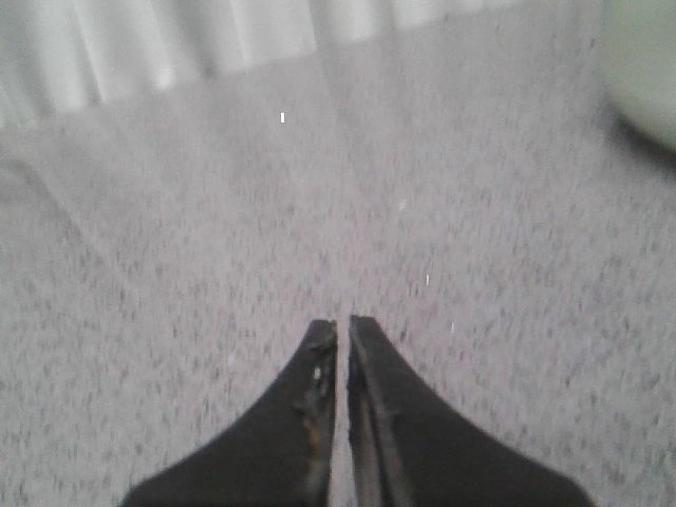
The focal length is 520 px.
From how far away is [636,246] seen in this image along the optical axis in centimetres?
21.3

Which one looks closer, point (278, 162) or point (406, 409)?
point (406, 409)

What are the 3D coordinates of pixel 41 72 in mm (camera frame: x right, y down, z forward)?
(-363, -196, 644)

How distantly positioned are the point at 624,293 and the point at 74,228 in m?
0.331

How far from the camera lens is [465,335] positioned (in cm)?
19.4

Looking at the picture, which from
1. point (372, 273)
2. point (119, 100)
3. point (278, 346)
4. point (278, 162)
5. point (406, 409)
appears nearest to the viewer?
point (406, 409)

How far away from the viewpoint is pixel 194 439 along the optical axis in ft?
0.598

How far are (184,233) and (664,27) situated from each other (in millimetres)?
260

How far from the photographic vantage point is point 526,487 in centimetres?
5.3

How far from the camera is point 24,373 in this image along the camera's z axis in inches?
9.28

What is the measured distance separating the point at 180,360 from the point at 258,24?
49.9cm

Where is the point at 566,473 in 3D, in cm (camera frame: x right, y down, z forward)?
(6.2, 6.6, 14.4)

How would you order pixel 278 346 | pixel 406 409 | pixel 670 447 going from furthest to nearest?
1. pixel 278 346
2. pixel 670 447
3. pixel 406 409

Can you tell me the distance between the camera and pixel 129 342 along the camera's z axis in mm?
236

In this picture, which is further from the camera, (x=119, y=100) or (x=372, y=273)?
(x=119, y=100)

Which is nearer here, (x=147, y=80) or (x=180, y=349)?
(x=180, y=349)

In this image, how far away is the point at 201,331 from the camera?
23.1cm

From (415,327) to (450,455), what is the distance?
143 millimetres

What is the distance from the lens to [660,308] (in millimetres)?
183

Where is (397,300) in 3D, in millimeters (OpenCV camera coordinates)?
(25, 29, 218)

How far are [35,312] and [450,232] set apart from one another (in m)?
0.219

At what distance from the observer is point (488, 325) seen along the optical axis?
19.5cm

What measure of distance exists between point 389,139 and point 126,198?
0.196 metres
